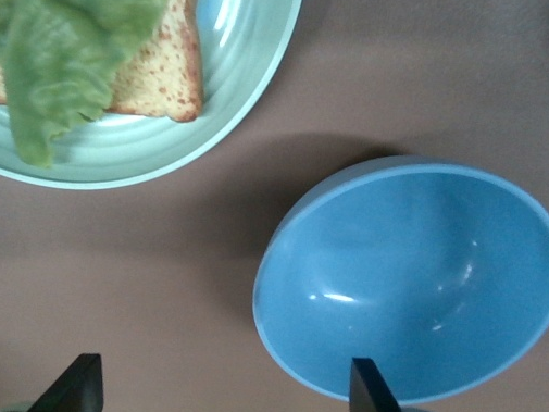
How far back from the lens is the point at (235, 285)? 25.3 centimeters
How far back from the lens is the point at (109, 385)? 29.1 centimeters
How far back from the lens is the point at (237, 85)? 18.3 centimeters
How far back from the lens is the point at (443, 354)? 22.7 centimeters
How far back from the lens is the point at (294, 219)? 16.9 centimeters
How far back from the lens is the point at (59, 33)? 14.9 centimeters
